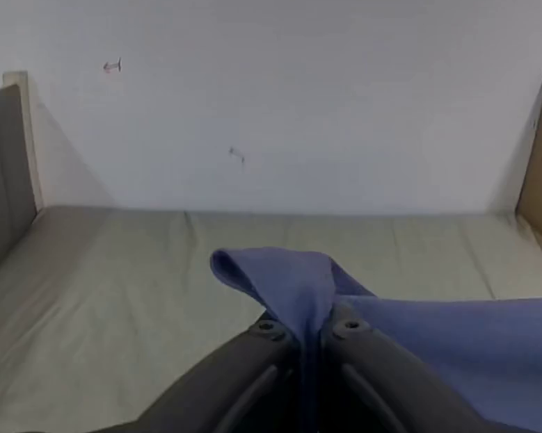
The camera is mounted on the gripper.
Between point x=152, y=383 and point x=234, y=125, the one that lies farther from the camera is point x=234, y=125.
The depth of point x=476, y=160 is 1019 millimeters.
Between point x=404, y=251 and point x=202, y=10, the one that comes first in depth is point x=202, y=10.
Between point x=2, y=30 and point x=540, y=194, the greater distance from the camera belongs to point x=540, y=194.
